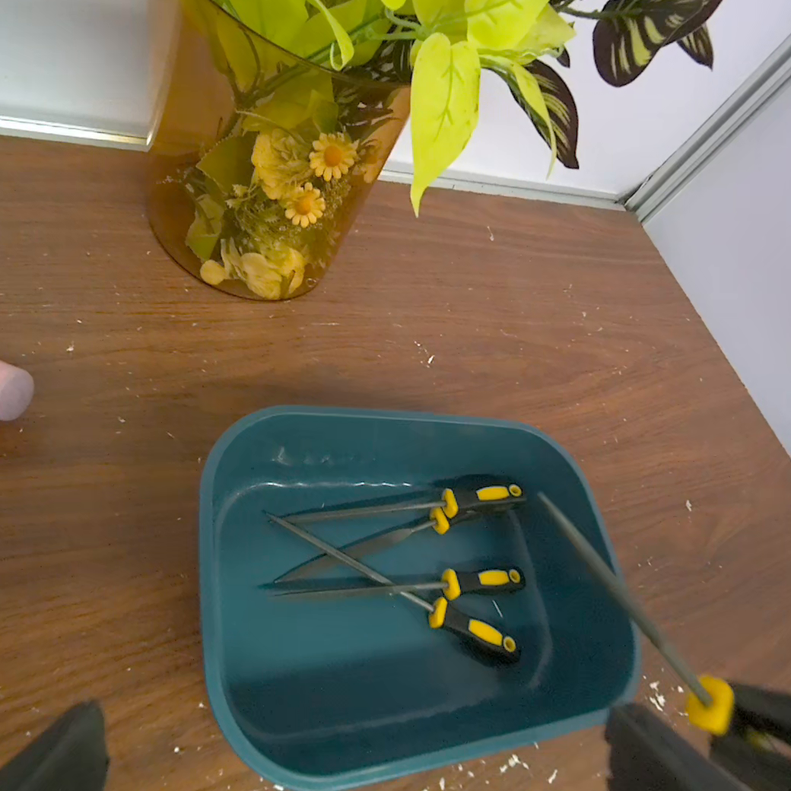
**Question:** Robot self-check: advance 300 mm in gripper direction; still short of the teal storage box at (351, 697)? Write 1 for yes and 0 for no.
**Answer:** 0

